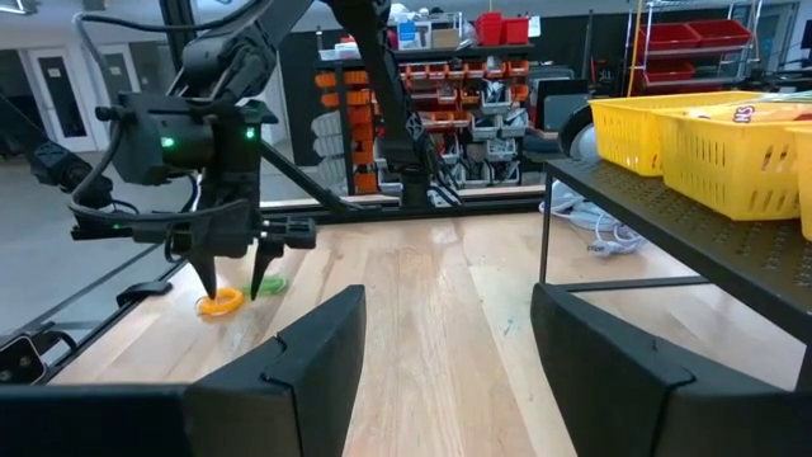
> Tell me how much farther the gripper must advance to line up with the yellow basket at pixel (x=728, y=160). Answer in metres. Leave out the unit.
0.133
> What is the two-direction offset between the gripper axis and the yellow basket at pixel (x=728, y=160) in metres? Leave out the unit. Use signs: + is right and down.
0.171, -0.012
